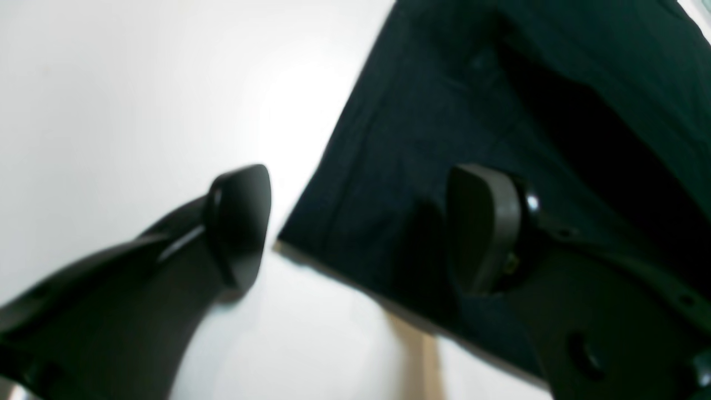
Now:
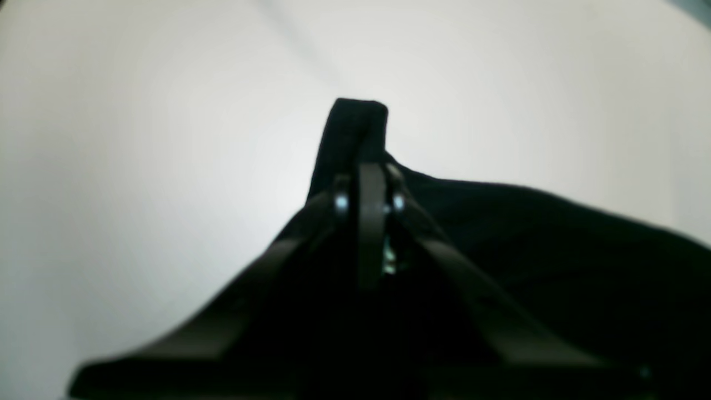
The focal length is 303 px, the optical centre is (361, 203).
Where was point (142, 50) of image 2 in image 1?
out of view
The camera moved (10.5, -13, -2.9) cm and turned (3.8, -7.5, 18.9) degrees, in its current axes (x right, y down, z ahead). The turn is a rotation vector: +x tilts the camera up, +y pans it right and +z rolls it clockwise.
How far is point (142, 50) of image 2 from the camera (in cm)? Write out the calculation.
Match in image 1: out of view, so can't triangulate
Estimated depth ≈ 22.5 cm
